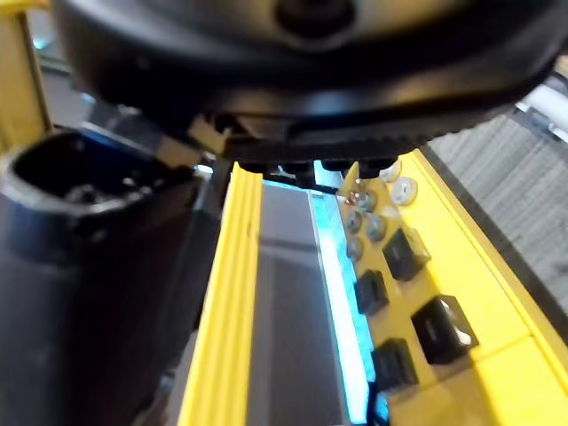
Q1. What's the camera depth reading for the spot at pixel [556, 258]?
(A) 953 millimeters
(B) 623 millimeters
(C) 1458 millimeters
A1. B

Q2. At what distance from the camera does the spot at pixel [174, 169] appear?
(A) 96 millimeters
(B) 57 millimeters
A2. B

Q3. Estimate the camera's range to the spot at pixel [500, 149].
(A) 275 millimeters
(B) 394 millimeters
(C) 807 millimeters
(D) 564 millimeters
A3. C

Q4. Find the distance between the spot at pixel [481, 346] and the camera.
(A) 520 millimeters
(B) 276 millimeters
A4. A

Q5. Going by depth from the camera, is the spot at pixel [414, 213] the nearer one relative to the spot at pixel [485, 409]?
(A) Yes
(B) No
A5. B

Q6. Please report the distance between the lens and the spot at pixel [426, 138].
(A) 68 millimeters
(B) 35 millimeters
A6. A

Q7. How far would I have to move to get from the spot at pixel [481, 346] to the spot at pixel [414, 213] in a straight line?
(A) 367 millimeters
(B) 744 millimeters
A7. A

